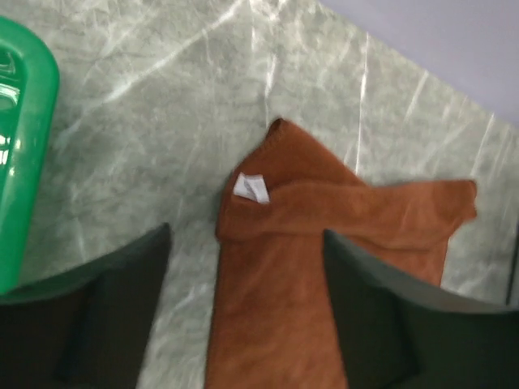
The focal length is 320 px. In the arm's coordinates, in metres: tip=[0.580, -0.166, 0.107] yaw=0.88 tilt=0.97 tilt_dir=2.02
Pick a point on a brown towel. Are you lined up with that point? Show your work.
Brown towel: at (272, 340)
Spot straight below the gripper: (188, 218)
Error right in the picture ≈ 0.073 m
Error up in the picture ≈ -0.106 m
Picture right, in the arm's axes = (cos(yaw), sin(yaw)) = (cos(0.88), sin(0.88)) = (0.637, 0.771)
Picture up, in the arm's axes = (-sin(yaw), cos(yaw)) = (-0.771, 0.637)
Move = error right * picture right + error up * picture up = 0.073 * (0.637, 0.771) + (-0.106) * (-0.771, 0.637) = (0.128, -0.011) m
New position = tip + move = (0.580, -0.166) + (0.128, -0.011) = (0.708, -0.177) m
Length of the move = sqrt(0.128^2 + (-0.011)^2) = 0.128 m
Lined up (within 0.02 m)? 0.128 >= 0.02, so no
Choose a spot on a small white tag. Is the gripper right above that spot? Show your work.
Small white tag: at (249, 186)
Spot straight below the gripper: (188, 218)
Error right in the picture ≈ 0.045 m
Error up in the picture ≈ 0.021 m
Picture right, in the arm's axes = (cos(yaw), sin(yaw)) = (cos(0.88), sin(0.88)) = (0.637, 0.771)
Picture up, in the arm's axes = (-sin(yaw), cos(yaw)) = (-0.771, 0.637)
Move = error right * picture right + error up * picture up = 0.045 * (0.637, 0.771) + 0.021 * (-0.771, 0.637) = (0.012, 0.048) m
New position = tip + move = (0.580, -0.166) + (0.012, 0.048) = (0.592, -0.118) m
Length of the move = sqrt(0.012^2 + 0.048^2) = 0.049 m
Lined up (within 0.02 m)? 0.049 >= 0.02, so no
